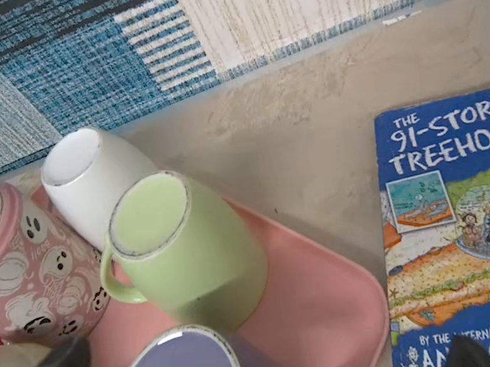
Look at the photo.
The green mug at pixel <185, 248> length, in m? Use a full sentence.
The estimate for the length of the green mug at pixel <185, 248> is 0.116 m.

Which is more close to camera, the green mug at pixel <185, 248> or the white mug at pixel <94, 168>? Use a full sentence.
Out of the green mug at pixel <185, 248> and the white mug at pixel <94, 168>, closest to the camera is the green mug.

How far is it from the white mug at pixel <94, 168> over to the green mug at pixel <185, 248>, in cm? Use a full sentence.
The actual distance between the white mug at pixel <94, 168> and the green mug at pixel <185, 248> is close to 10.6 cm.

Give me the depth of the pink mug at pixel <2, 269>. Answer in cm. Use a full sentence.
The pink mug at pixel <2, 269> appears at a camera distance of 27.3 cm.

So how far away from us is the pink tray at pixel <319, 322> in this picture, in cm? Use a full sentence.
Looking through the camera, the pink tray at pixel <319, 322> is about 29.3 cm away.

